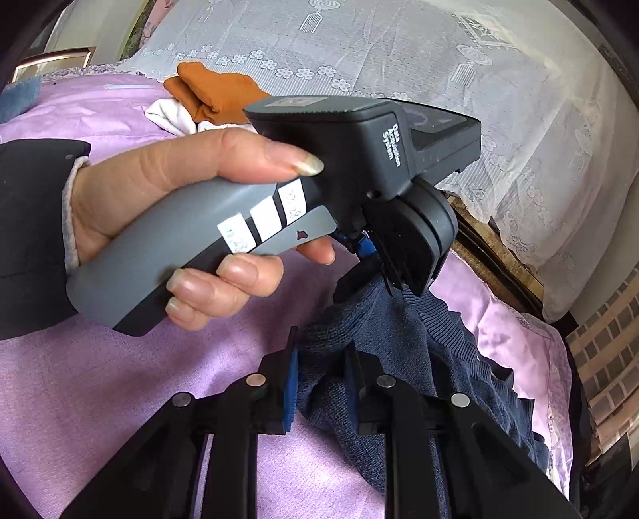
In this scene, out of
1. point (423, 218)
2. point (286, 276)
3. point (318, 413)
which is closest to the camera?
point (423, 218)

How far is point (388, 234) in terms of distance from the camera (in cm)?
9.6

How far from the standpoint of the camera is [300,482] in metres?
0.087

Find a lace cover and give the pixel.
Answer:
[399,60]

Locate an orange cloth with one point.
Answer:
(216, 92)

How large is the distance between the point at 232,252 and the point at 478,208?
0.570 metres

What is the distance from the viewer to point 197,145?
0.213 feet

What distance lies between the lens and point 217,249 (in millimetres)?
85

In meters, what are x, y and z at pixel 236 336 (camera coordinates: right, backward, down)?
(-0.049, -0.132, 0.037)

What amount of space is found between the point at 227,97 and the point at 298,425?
1.268ft

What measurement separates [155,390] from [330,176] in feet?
0.393

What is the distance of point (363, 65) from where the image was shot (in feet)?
1.556

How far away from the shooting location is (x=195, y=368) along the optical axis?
10.5 centimetres

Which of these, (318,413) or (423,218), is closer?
(423,218)

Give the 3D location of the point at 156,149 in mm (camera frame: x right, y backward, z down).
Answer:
(-57, -63, -43)

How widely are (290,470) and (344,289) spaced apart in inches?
5.22

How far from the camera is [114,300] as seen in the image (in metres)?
0.064

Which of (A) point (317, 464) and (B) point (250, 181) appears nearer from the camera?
(B) point (250, 181)

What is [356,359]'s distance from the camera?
9.4 cm
